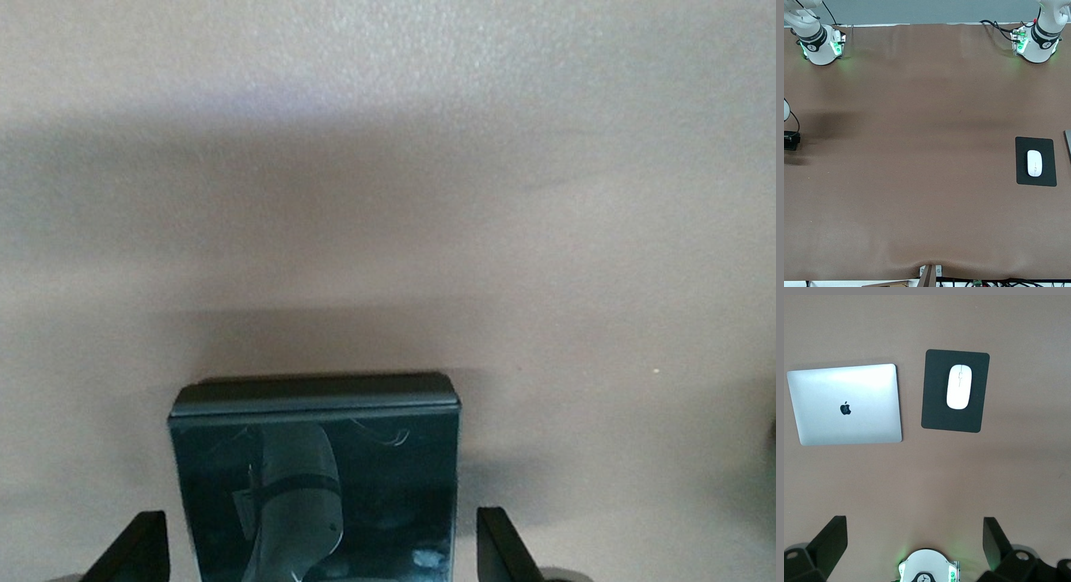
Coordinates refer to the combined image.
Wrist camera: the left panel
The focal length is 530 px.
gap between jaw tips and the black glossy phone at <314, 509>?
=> 0.031m
